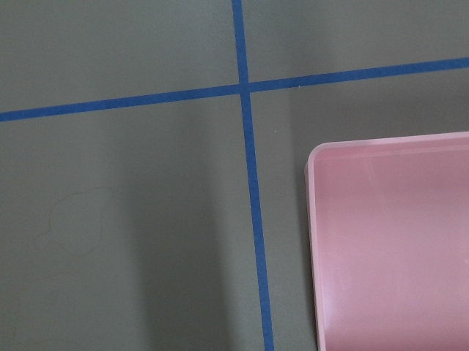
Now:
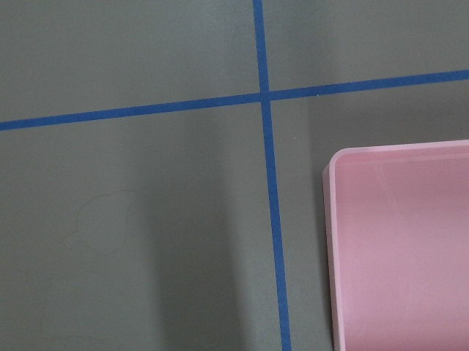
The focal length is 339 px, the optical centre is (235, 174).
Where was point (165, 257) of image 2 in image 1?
[143, 257]
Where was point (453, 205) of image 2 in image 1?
[438, 200]
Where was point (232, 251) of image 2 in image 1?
[212, 250]
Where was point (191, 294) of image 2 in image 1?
[170, 294]
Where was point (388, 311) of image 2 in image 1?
[372, 309]
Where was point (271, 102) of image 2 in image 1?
[251, 93]
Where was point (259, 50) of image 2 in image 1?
[237, 38]
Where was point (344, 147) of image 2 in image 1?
[325, 141]
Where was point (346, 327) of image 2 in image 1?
[330, 326]
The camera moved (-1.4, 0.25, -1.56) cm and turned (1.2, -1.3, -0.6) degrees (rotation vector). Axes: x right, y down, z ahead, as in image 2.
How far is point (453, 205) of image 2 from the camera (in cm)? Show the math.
Same point in image 1: (438, 200)
Lens distortion: small
Corrected for the turn = (438, 200) rotated by (-1.2, 1.3, 0.6) degrees = (449, 210)
Parallax in y = 210 - 205 = 5 px, too small to triangulate
Estimated depth ~ 34.8 cm
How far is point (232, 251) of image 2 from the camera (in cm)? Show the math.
Same point in image 1: (212, 250)
Lens distortion: small
Corrected for the turn = (212, 250) rotated by (-1.2, 1.3, 0.6) degrees = (219, 257)
Parallax in x = 219 - 232 = -13 px
Pixels from centre = 219 - 235 = -16 px
Depth = (focal length * move right - pixels from centre * move ahead) / parallax = (339 * (-1.4) - (-16) * (-1.56)) / (-13) = (-474.6 - 24.96) / (-13) = -499.56 / (-13) = 38.4 cm
